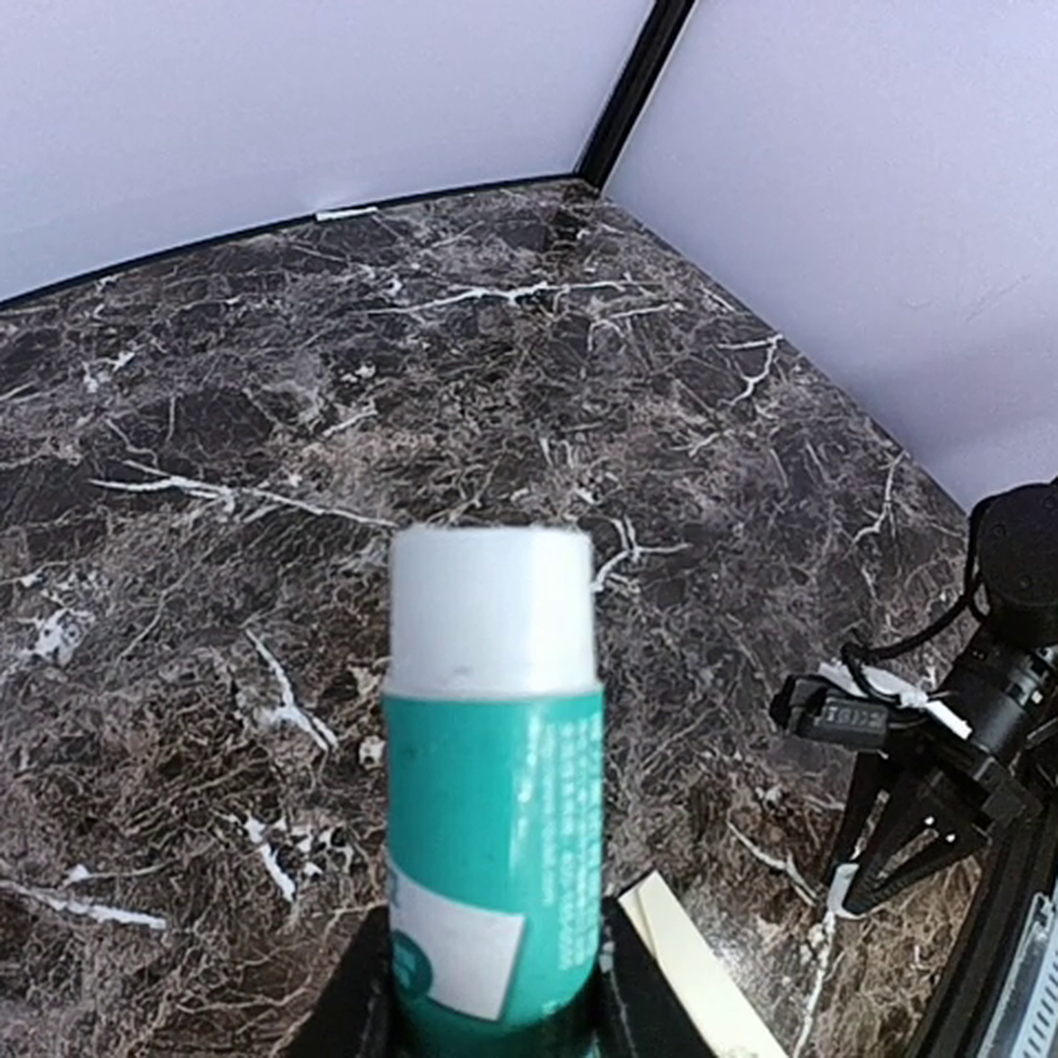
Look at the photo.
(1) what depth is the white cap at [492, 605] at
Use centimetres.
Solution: About 7.3 centimetres.
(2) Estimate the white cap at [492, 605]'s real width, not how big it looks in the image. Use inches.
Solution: It's about 0.8 inches across.
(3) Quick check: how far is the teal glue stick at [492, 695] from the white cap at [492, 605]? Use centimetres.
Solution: Straight line: 0.9 centimetres.
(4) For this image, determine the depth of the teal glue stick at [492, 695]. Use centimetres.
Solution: Its depth is about 7.1 centimetres.
